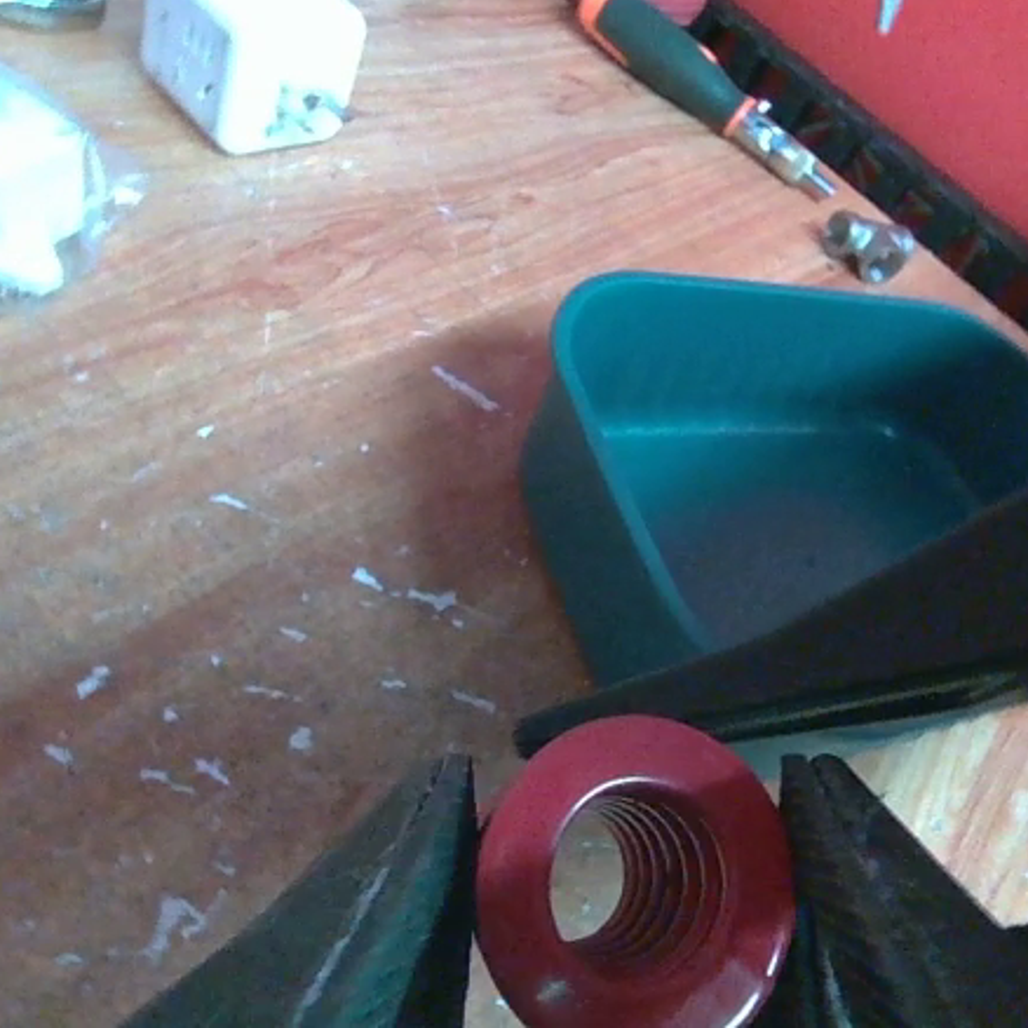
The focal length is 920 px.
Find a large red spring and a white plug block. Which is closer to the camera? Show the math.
Large red spring: at (688, 951), depth: about 8.3 cm
White plug block: at (252, 43), depth: about 31.7 cm
Compare the depths: 8.3 < 31.7
Closer to the camera: large red spring
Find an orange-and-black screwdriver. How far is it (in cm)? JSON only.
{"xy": [627, 24], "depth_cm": 53.6}
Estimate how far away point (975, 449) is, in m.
0.410
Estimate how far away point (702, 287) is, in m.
0.312
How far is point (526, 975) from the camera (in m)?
0.077
